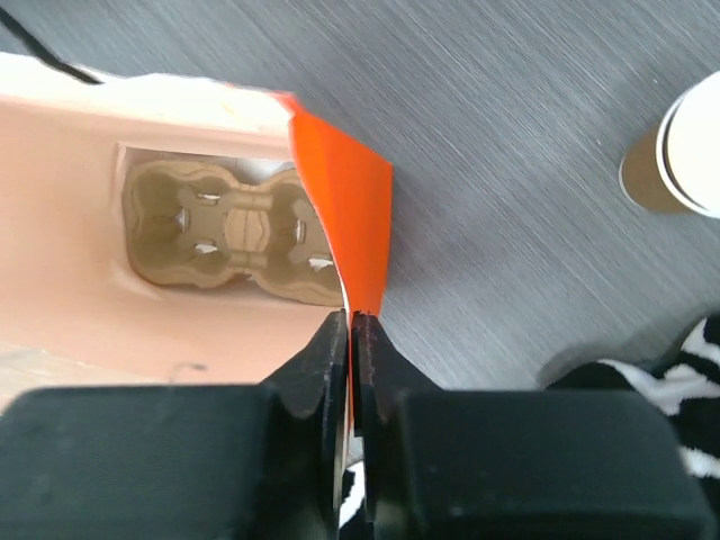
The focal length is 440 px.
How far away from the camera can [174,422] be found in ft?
0.11

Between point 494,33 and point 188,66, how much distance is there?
0.913 ft

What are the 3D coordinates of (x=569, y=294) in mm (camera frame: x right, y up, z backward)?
(174, -21, -368)

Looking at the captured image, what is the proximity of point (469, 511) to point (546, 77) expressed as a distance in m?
0.41

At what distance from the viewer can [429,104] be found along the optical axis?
380 mm

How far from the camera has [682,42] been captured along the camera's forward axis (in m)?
0.35

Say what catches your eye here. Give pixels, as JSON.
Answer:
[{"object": "tall orange paper bag", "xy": [339, 191]}]

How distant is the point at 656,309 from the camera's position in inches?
14.10

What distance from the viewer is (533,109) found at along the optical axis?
36.8cm

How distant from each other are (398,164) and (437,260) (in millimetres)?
90

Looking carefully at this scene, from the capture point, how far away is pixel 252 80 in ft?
1.32

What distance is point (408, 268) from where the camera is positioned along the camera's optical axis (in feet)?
1.27

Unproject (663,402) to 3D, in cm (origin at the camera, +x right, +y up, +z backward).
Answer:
(20.5, -9.0, -29.7)

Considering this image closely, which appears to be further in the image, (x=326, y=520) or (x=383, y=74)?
(x=383, y=74)

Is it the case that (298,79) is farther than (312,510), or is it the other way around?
(298,79)

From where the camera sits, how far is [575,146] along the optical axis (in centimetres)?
36.4

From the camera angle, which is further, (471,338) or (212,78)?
(212,78)

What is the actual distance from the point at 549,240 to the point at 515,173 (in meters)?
0.06
